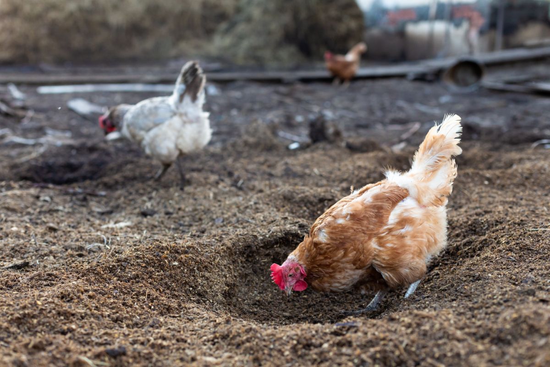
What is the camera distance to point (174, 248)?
342 cm

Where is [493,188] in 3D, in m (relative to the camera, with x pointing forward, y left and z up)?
(4.70, -2.31, -0.05)

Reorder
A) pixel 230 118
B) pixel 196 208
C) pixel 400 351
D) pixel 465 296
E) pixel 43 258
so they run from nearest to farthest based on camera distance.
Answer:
1. pixel 400 351
2. pixel 465 296
3. pixel 43 258
4. pixel 196 208
5. pixel 230 118

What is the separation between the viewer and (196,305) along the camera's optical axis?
302 cm

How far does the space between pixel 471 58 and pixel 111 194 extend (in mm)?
9284

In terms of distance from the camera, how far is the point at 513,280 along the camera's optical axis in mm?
2797

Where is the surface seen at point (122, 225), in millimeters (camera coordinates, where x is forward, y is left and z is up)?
(4262, 1470, -399)

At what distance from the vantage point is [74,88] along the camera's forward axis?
1017cm

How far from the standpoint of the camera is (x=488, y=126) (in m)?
7.09

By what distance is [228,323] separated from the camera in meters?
2.69

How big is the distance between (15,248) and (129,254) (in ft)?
3.41

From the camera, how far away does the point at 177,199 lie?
16.0 ft

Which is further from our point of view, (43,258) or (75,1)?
(75,1)

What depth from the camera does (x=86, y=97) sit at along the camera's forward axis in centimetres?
948

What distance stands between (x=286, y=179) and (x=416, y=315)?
2950 mm

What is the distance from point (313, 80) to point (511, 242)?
919cm

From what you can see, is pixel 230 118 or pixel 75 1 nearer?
pixel 230 118

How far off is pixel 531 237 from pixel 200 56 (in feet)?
45.3

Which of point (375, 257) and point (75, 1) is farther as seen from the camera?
point (75, 1)

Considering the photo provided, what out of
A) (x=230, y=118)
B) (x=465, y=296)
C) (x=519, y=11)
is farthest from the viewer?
(x=519, y=11)

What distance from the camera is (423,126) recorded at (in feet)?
24.5

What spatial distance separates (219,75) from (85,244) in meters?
8.66

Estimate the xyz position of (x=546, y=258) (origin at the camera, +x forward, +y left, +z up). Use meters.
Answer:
(3.00, -1.84, -0.50)
